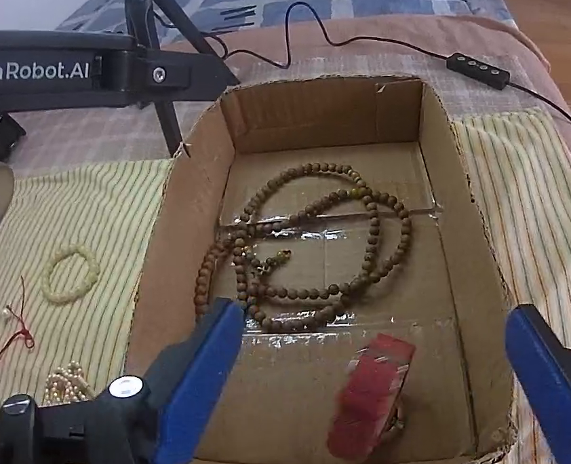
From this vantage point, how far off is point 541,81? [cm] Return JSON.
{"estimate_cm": 37.0}

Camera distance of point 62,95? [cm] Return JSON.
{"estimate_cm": 9.2}

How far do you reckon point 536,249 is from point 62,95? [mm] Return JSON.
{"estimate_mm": 271}

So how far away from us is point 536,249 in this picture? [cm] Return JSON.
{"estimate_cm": 23.9}

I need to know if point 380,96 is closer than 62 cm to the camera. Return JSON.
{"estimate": true}

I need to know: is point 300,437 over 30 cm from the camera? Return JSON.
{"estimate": false}

